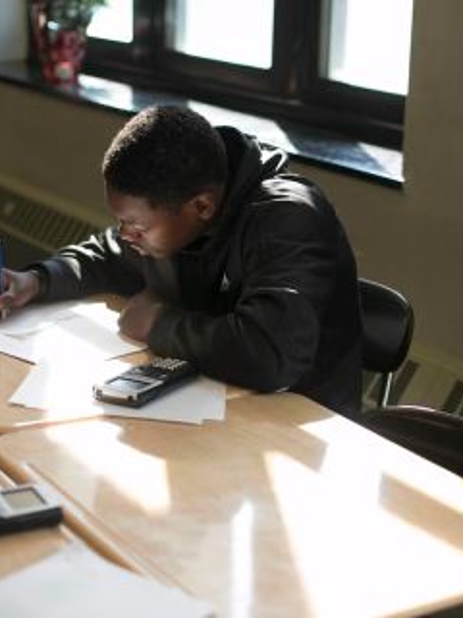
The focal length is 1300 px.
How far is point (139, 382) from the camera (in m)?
2.00
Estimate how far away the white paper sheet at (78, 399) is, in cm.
200.0
